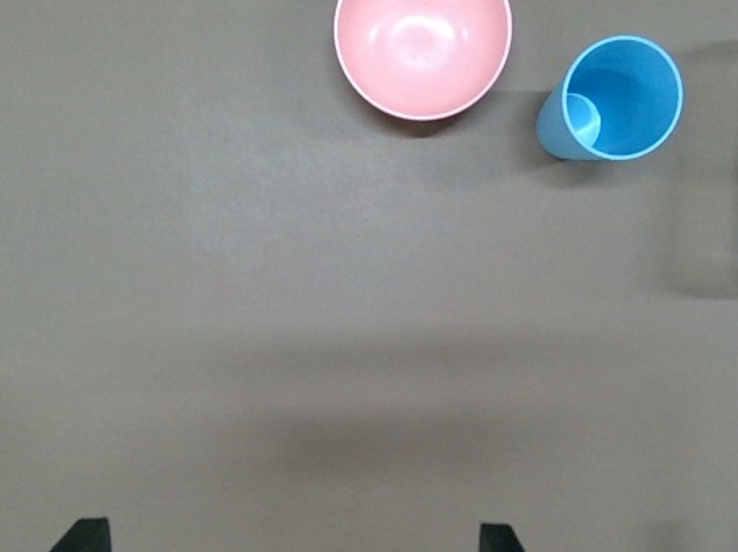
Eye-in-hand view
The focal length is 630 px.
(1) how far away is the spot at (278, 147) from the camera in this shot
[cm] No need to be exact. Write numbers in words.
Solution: fifty-four centimetres
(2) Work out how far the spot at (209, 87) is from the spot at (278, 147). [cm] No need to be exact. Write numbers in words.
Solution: eight centimetres
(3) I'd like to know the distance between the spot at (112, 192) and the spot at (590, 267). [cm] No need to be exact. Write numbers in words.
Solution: forty-two centimetres
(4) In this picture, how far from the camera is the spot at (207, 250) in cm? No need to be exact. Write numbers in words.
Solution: fifty-four centimetres
